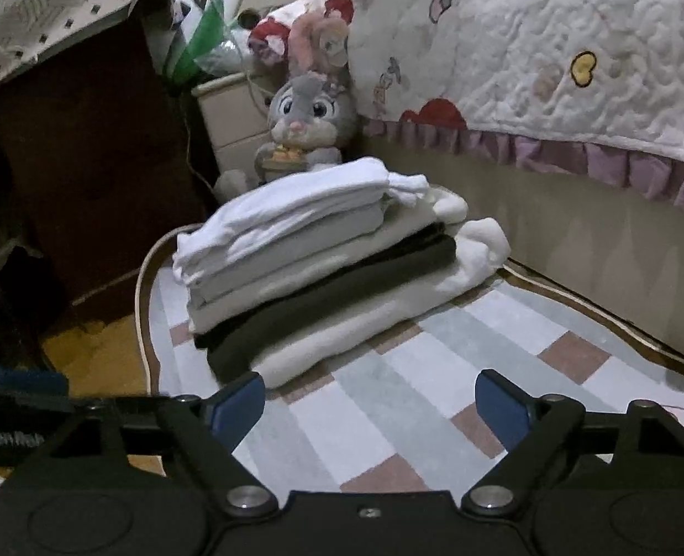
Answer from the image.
(1) Can you estimate how far the spot at [174, 425] is from the spot at [599, 98], in centimeters? Round it. Just the number.
Solution: 47
(2) what is distance of the spot at [324, 480] to the camera
Measure in centimeters. Round it. Just the number.
Solution: 38
(3) Camera-to-spot at [343, 382] range, in centimeters? Round it. Just the number.
Solution: 49
(4) How far into the scene is the spot at [174, 425], counting from the camera, in centimeters? Round it. Just the number.
Solution: 7
